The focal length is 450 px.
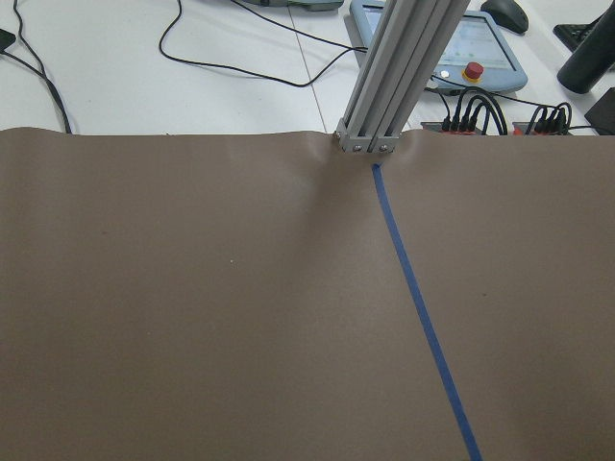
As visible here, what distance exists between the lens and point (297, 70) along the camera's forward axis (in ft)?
2.405

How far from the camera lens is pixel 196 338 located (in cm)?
36.3

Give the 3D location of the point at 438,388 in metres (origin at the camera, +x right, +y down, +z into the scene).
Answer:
(0.113, 0.134, 0.384)

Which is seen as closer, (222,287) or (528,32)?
(222,287)

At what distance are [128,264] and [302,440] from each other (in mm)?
204

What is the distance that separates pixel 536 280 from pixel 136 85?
57.9cm

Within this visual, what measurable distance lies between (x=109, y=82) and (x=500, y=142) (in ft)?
1.779

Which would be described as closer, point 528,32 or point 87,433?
point 87,433

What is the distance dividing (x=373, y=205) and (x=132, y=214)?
0.240 metres

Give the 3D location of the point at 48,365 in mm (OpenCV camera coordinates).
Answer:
(-192, 99, 330)

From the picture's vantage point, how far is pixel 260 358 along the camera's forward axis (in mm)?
366

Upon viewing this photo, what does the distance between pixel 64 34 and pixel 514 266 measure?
0.701m

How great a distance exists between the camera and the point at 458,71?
769 mm

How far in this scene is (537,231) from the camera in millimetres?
505

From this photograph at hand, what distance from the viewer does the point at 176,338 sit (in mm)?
360

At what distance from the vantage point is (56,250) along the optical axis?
1.238 feet

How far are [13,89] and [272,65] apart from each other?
37.0cm

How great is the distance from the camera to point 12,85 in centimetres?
59.5

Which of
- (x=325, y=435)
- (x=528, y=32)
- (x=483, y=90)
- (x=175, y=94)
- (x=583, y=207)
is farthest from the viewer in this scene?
(x=528, y=32)

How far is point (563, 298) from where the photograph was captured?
463 mm

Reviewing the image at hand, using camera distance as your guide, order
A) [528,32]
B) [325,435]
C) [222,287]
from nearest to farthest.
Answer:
[325,435] < [222,287] < [528,32]

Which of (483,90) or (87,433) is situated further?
(483,90)

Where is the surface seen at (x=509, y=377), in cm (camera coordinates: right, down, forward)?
(18.3, 13.2, 40.3)
